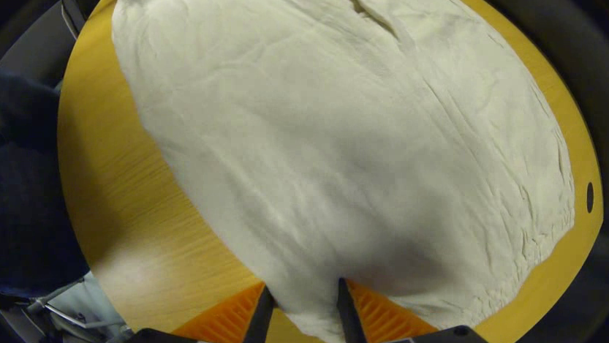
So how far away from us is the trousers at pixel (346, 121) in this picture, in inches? Looks like 5.7 inches.
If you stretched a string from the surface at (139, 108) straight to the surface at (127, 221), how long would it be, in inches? approx 4.0 inches
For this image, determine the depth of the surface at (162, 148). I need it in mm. Its depth is about 144 millimeters.
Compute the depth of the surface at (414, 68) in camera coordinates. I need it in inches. About 5.9 inches.
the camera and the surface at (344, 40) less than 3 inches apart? No.
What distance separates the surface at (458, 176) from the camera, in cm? Somewhere near 14.3 centimeters.
